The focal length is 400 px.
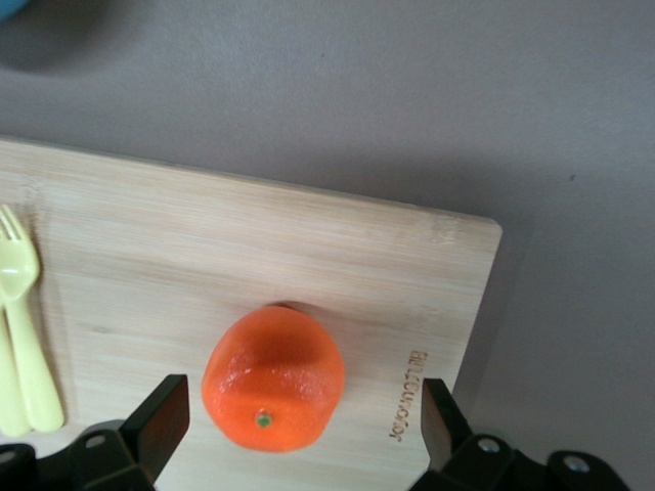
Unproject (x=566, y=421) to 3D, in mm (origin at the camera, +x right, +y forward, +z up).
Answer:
(159, 265, -116)

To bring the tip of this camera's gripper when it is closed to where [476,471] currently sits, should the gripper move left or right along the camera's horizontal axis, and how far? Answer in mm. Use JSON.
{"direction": "right", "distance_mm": 45}

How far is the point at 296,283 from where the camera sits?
0.229 meters

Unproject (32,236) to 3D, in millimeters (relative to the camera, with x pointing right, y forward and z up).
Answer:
(-173, 228, 8)

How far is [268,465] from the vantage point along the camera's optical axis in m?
0.273

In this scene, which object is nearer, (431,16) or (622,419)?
(431,16)

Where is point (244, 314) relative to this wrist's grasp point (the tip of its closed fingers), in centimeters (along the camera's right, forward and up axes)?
(-4.1, 7.3, 2.4)

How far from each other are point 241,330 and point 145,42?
0.521 ft

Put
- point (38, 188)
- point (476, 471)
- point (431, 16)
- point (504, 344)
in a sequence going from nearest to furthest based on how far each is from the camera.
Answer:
point (476, 471) → point (431, 16) → point (38, 188) → point (504, 344)

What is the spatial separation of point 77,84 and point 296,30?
0.402 ft

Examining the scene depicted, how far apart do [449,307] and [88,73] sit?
238 mm

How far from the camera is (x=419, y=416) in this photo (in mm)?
256

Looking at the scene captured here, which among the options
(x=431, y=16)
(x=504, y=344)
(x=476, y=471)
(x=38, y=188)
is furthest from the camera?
(x=504, y=344)

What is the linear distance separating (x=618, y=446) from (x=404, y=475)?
147mm

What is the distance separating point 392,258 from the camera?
0.729 feet

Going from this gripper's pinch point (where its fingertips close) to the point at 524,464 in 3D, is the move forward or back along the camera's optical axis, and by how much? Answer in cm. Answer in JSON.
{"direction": "back", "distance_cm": 6.0}

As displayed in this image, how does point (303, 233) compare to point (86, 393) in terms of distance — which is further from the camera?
point (86, 393)

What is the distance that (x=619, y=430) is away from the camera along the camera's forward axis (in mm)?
265

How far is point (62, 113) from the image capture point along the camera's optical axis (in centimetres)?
21.8

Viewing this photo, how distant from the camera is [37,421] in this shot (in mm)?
262

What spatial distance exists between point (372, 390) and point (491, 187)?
14.2cm

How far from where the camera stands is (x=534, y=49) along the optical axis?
19.9 centimetres

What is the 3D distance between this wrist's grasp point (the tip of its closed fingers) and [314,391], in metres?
0.030

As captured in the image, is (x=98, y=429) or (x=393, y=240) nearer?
(x=98, y=429)

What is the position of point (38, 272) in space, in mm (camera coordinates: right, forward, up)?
(-172, 231, -13)

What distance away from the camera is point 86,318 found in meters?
0.243

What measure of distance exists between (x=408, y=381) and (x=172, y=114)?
0.686ft
